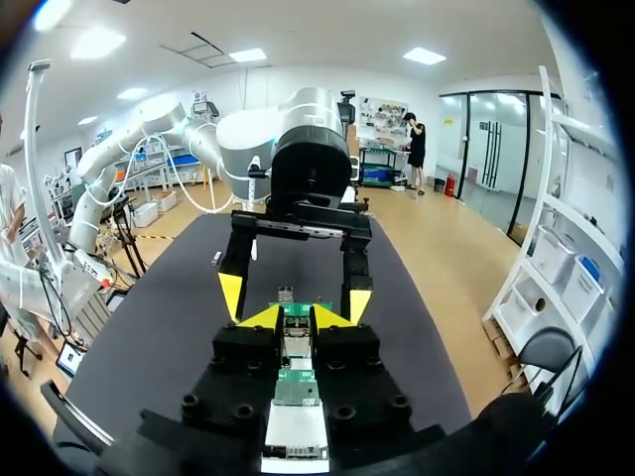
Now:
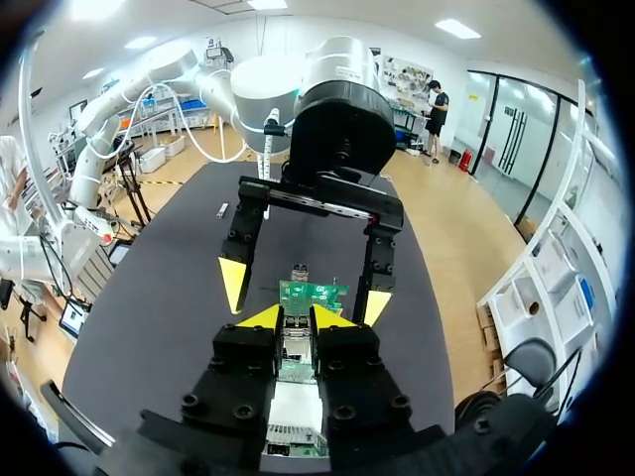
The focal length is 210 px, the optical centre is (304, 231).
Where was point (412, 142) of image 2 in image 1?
[396, 178]
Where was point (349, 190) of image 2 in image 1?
[322, 213]
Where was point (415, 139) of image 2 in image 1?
[398, 175]
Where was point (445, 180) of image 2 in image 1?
[433, 209]
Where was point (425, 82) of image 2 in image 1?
[401, 117]
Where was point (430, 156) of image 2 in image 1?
[415, 189]
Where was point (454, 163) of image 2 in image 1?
[440, 190]
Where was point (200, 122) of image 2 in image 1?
[190, 178]
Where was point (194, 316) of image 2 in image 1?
[193, 352]
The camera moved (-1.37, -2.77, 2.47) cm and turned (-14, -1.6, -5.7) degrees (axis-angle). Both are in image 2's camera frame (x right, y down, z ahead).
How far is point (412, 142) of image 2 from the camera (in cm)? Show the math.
Same point in image 1: (396, 178)
Lens distortion: too large to triangulate
Depth ≈ 330.7 cm
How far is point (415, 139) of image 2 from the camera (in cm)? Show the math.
Same point in image 1: (398, 175)
Lens distortion: too large to triangulate
Depth ≈ 330.6 cm
